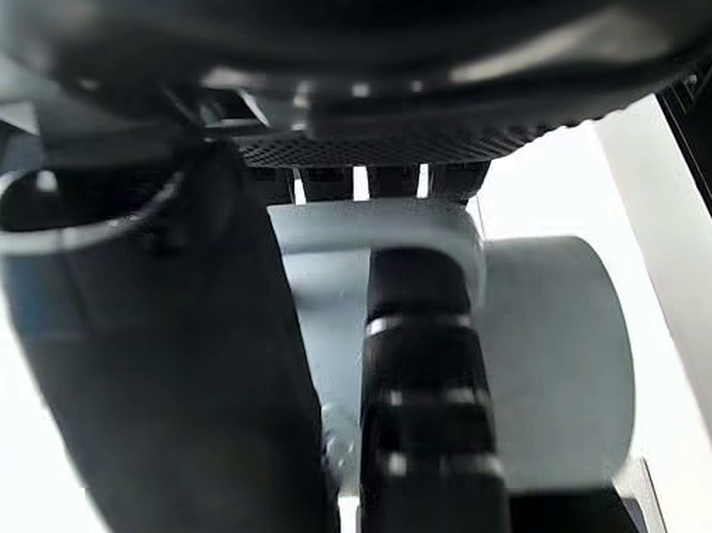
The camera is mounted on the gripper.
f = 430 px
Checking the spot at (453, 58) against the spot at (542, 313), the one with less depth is the spot at (453, 58).
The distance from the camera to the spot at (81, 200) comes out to 49 millimetres.
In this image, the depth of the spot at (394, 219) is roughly 89 millimetres.
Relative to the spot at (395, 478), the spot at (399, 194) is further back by 54 millimetres.
